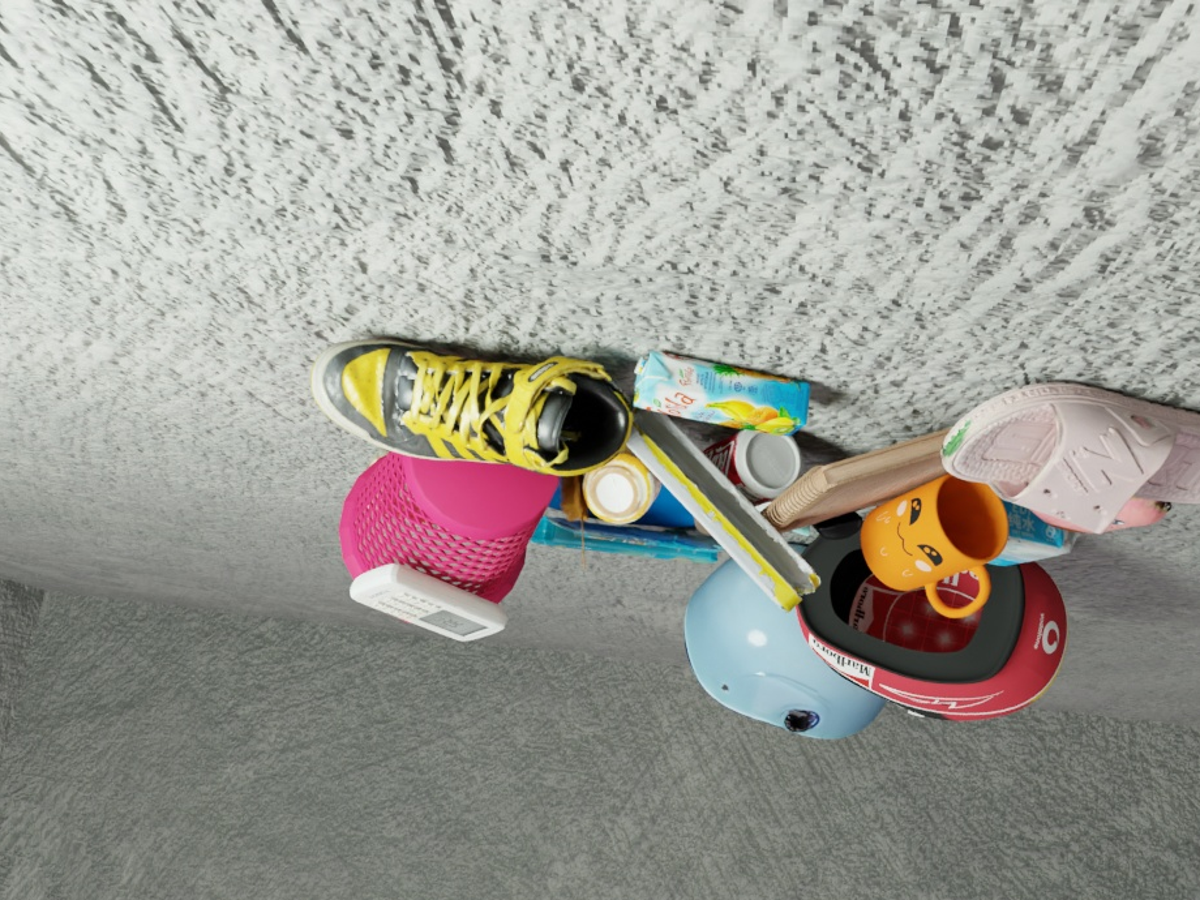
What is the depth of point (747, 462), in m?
0.99
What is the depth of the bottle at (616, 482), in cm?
105.6
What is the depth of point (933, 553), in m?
0.95
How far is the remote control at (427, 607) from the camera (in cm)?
104.8
